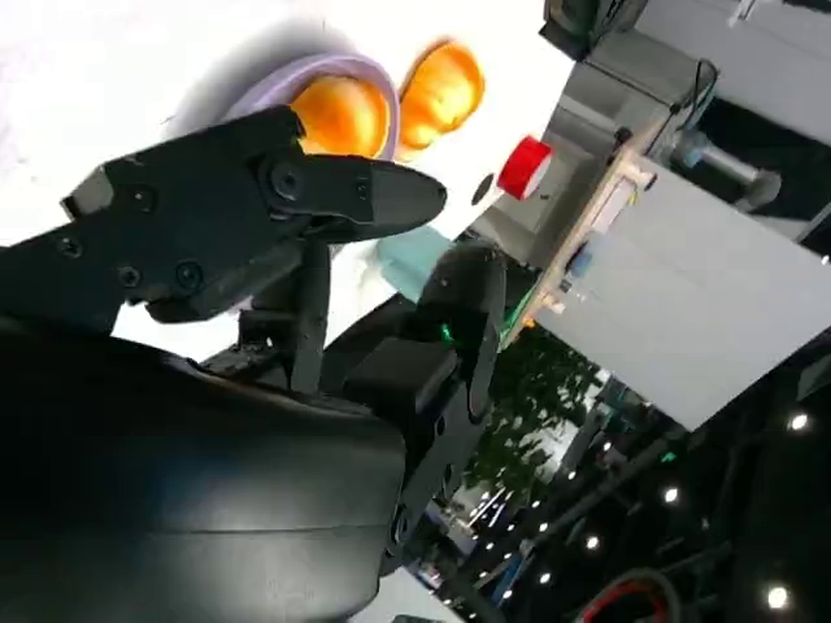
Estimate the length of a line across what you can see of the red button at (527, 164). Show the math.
Real span ≈ 9.2 cm
Endpoints: (509, 194), (541, 142)
Apparent span = sqrt((541 - 509)^2 + (194 - 142)^2) = 61 px
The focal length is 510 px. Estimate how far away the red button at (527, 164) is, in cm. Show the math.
Depth = focal length * real span / apparent span = 510 * 9.2 / 61 = 76.9 cm
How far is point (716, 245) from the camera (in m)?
2.068
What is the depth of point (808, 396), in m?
3.262
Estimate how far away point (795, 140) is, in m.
2.328
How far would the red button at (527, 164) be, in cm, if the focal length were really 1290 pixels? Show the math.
Depth = focal length * real span / apparent span = 1290 * 9.2 / 61 = 194.6 cm
